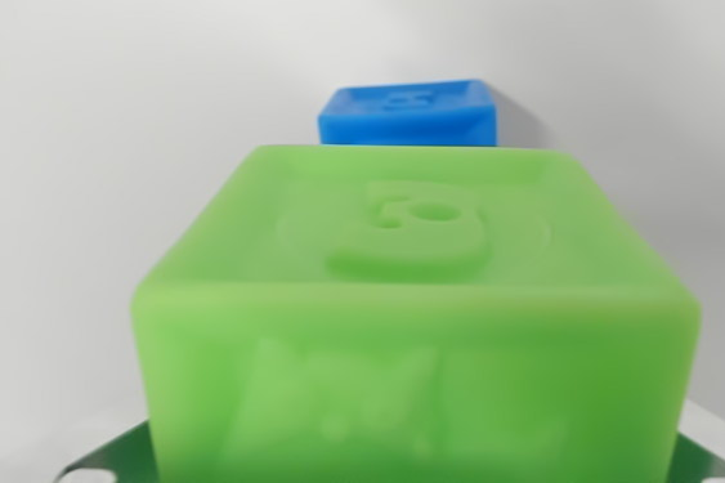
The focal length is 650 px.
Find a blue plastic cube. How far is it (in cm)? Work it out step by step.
Location: (444, 112)
Opposite edges: (321, 112), (495, 112)
Apparent size = 495 - 321 = 174 px
Actual size: about 5.3 cm
Depth = focal length * actual size / apparent size = 650 * 5.3 / 174 = 19.8 cm
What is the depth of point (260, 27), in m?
0.237
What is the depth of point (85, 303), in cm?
26.6
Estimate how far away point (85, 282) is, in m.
0.264
